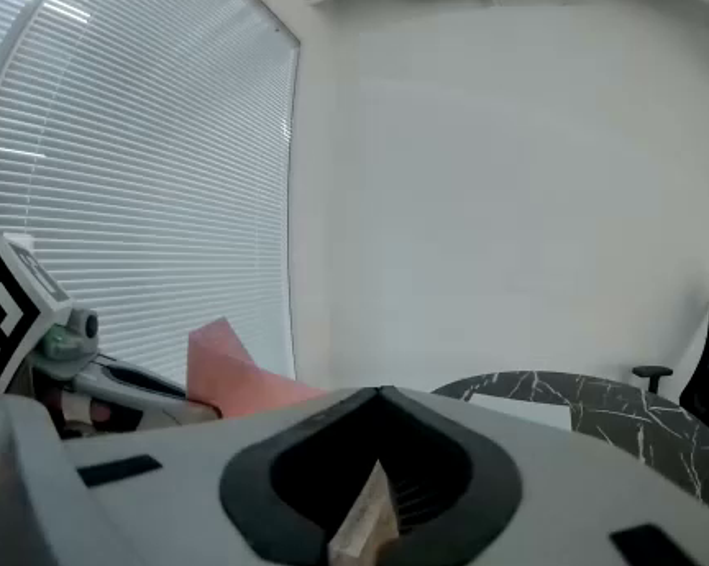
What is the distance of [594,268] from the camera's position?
0.80 m

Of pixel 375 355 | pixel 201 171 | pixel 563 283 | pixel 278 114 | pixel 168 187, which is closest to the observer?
pixel 168 187

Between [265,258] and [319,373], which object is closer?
[265,258]

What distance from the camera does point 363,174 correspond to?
1248 millimetres

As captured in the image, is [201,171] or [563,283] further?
[563,283]

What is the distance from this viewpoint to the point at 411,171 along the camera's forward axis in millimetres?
1138

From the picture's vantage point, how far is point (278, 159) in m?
1.06

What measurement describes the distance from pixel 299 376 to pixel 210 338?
1106 mm

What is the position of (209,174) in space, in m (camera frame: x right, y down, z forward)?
(-0.520, -0.371, 0.778)

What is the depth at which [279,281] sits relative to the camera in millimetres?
1113

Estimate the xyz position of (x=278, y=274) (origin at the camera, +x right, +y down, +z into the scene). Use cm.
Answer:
(-34.3, -3.5, 110.2)

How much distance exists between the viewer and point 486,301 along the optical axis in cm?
103.5

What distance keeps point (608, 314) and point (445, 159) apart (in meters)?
1.06

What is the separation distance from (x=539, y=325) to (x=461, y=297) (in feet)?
1.25

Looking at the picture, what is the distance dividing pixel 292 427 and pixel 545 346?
4.097ft

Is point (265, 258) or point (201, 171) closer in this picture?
point (201, 171)

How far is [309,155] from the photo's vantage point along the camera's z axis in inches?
46.96

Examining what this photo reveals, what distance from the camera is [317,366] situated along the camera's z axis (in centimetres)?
131.3

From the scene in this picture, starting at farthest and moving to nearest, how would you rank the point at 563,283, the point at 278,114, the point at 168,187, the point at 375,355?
the point at 375,355 > the point at 278,114 > the point at 563,283 > the point at 168,187

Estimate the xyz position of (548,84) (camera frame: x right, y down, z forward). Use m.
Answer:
(0.934, -0.983, 0.779)

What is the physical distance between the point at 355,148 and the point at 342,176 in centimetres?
17.1

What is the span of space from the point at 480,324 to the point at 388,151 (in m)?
0.98

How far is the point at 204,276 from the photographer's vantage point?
794 mm
